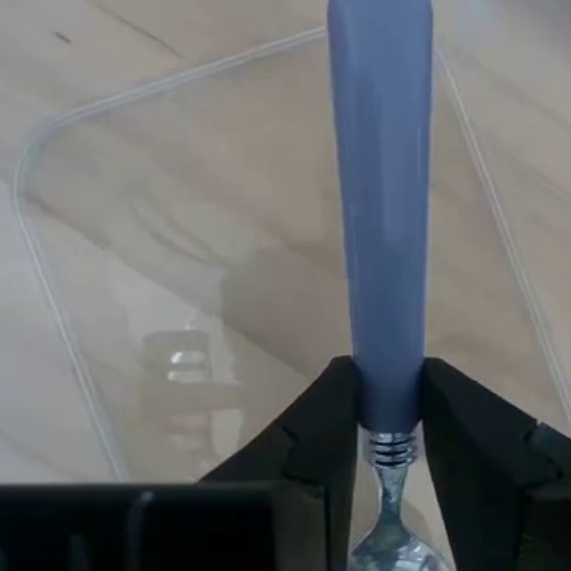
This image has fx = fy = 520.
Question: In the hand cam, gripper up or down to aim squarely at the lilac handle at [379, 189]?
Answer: up

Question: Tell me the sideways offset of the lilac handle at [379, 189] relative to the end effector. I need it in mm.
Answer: left 5

